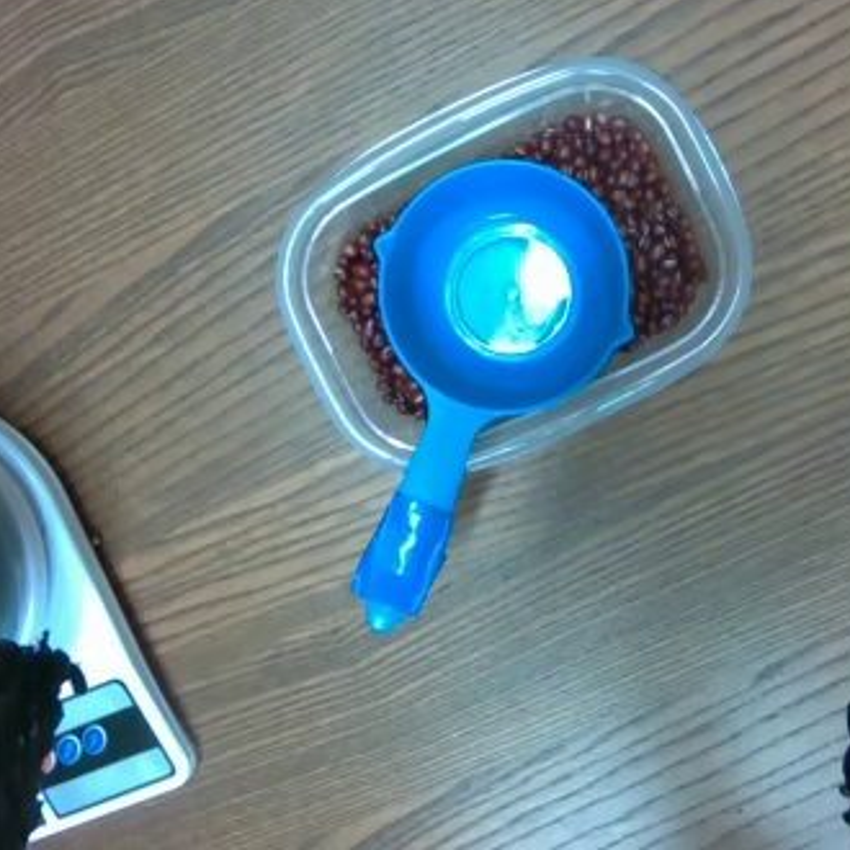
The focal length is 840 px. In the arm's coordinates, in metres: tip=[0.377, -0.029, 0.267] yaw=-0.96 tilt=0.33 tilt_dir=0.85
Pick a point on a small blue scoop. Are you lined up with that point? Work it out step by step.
Small blue scoop: pixel (500, 253)
Where the gripper would land: (514, 420)
Gap right in the picture ≈ -0.007 m
Gap up in the picture ≈ 0.058 m
Picture right, in the arm's axes = (cos(yaw), sin(yaw)) = (cos(-0.96), sin(-0.96)) = (0.574, -0.819)
Picture up, in the arm's axes = (-sin(yaw), cos(yaw)) = (0.819, 0.574)
Move = gap right × picture right + gap up × picture up = -0.007 × (0.574, -0.819) + 0.058 × (0.819, 0.574) = (0.043, 0.039) m
Target = tip + move = (0.377, -0.029) + (0.043, 0.039) = (0.420, 0.010) m
Distance to move = √(0.043² + 0.039²) = 0.058 m
Lined up (within 0.02 m)? 0.058 ≥ 0.02, so no
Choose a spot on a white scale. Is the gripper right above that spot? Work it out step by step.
White scale: pixel (122, 758)
Where the gripper would land: (514, 420)
Gap right in the picture ≈ -0.182 m
Gap up in the picture ≈ -0.174 m
Picture right, in the arm's axes = (cos(yaw), sin(yaw)) = (cos(-0.96), sin(-0.96)) = (0.574, -0.819)
Picture up, in the arm's axes = (-sin(yaw), cos(yaw)) = (0.819, 0.574)
Move = gap right × picture right + gap up × picture up = -0.182 × (0.574, -0.819) + (-0.174) × (0.819, 0.574) = (-0.247, 0.049) m
Target = tip + move = (0.377, -0.029) + (-0.247, 0.049) = (0.130, 0.020) m
Distance to move = √((-0.247)² + 0.049²) = 0.252 m
Lined up (within 0.02 m)? 0.252 ≥ 0.02, so no
